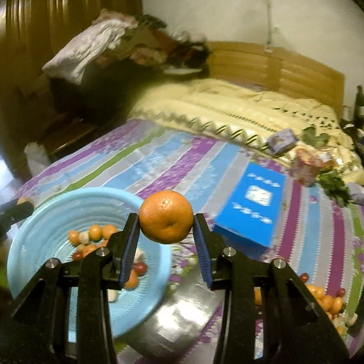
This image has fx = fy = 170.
Input: Depth-wise, which is further back, the basket at [35, 241] or the spot at pixel [194, 36]?
Output: spot at pixel [194, 36]
Input: Tell me how far into the scene the spot at pixel [68, 191] sits, measured from the camera. (in centimeters)
Output: 49.7
Input: Please tell me whether the spot at pixel [197, 162] or the spot at pixel [185, 138] is farther from the camera.
Output: spot at pixel [185, 138]
Input: Give the depth of the spot at pixel [255, 44] relative to the camera. (in centimeters)
Output: 112.6
